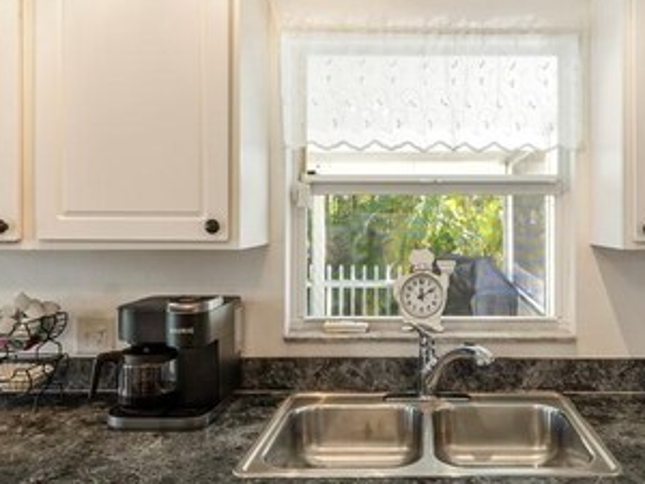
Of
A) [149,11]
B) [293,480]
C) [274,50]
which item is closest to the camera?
[293,480]

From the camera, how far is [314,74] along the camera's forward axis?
1970mm

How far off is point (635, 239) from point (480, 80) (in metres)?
0.71

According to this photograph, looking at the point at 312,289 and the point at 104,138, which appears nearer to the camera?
the point at 104,138

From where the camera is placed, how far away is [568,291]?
187 cm

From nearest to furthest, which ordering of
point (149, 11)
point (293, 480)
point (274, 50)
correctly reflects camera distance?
1. point (293, 480)
2. point (149, 11)
3. point (274, 50)

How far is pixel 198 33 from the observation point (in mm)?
1651

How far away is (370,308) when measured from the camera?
205 cm

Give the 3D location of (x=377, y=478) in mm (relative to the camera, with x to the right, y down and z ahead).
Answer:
(128, 508, 1309)

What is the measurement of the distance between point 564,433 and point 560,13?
1.31 m

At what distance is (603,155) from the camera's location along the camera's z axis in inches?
65.9

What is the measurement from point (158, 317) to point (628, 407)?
137 cm

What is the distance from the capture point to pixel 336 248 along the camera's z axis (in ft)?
6.78

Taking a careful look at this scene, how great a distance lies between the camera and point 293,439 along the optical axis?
5.93ft

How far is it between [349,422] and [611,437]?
768mm

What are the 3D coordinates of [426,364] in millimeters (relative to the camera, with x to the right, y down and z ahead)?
(329, 375, 1822)

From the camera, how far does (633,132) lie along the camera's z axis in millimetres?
1470

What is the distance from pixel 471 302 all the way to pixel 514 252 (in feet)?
0.74

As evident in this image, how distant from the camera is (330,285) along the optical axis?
207 cm

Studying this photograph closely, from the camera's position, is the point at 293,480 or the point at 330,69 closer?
the point at 293,480

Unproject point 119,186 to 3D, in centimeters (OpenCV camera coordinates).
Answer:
(-52, -15, 171)

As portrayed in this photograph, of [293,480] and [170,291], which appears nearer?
[293,480]

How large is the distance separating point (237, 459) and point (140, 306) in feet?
1.74
